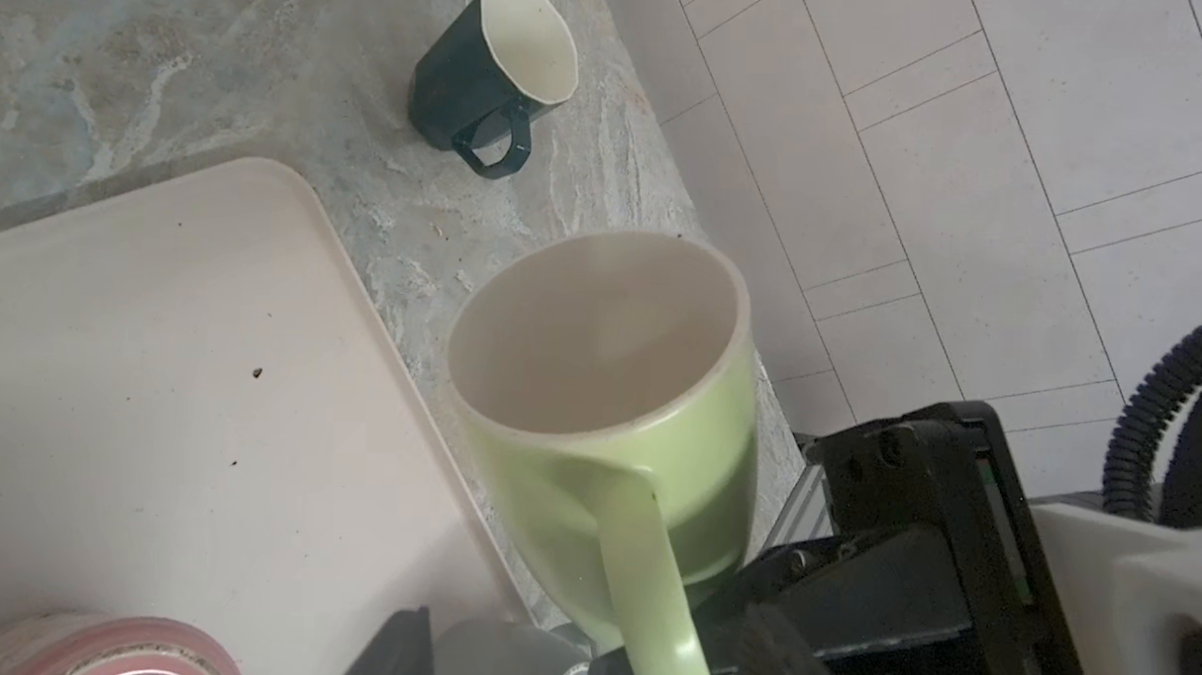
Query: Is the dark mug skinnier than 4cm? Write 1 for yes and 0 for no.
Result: 0
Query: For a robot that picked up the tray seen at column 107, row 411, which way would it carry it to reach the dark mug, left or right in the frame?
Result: right
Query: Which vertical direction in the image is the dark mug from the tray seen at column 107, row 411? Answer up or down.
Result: up
